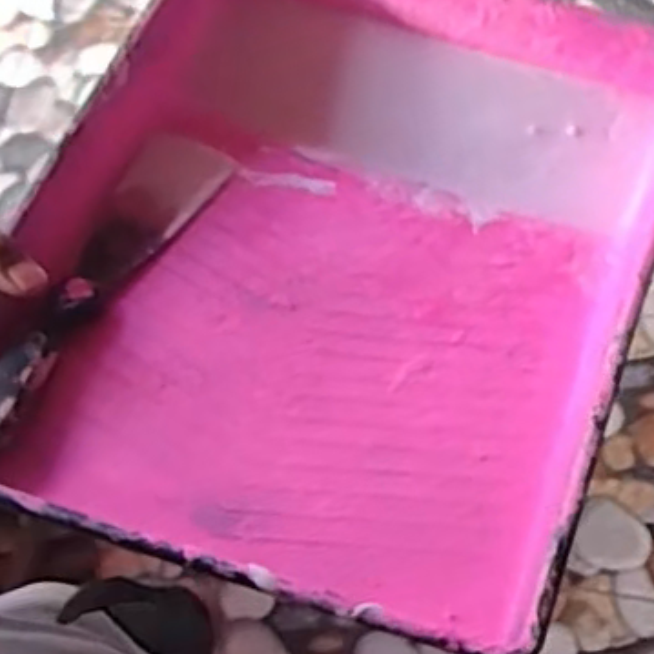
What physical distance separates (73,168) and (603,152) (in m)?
0.287

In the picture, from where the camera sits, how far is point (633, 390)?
1520 millimetres

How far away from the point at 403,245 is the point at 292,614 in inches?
38.71

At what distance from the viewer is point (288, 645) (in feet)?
4.628

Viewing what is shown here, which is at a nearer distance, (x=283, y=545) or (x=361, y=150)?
(x=283, y=545)

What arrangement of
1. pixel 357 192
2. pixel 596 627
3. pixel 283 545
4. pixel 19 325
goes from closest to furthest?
pixel 283 545, pixel 19 325, pixel 357 192, pixel 596 627

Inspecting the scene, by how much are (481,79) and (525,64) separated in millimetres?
26

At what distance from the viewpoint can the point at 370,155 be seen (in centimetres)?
59.0

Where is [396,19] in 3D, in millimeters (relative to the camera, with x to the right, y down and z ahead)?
(39, -172, 602)

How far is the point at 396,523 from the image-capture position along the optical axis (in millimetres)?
439

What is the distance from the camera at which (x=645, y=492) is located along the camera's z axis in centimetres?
146.5

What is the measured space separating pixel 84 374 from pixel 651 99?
0.344 meters

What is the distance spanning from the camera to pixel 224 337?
0.494m

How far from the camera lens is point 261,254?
1.706 feet

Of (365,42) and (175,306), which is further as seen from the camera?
(365,42)

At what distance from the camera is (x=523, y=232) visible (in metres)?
0.546

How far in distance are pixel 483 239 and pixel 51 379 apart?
223mm

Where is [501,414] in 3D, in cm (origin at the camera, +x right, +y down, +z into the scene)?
(7.8, 3.9, 47.3)

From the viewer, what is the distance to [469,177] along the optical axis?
1.921 ft

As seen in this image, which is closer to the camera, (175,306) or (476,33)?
(175,306)

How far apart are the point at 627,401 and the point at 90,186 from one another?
3.791 feet

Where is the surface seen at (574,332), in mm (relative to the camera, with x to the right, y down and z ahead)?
(118, 3, 503)

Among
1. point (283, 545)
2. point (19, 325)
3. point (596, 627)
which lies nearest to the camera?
point (283, 545)
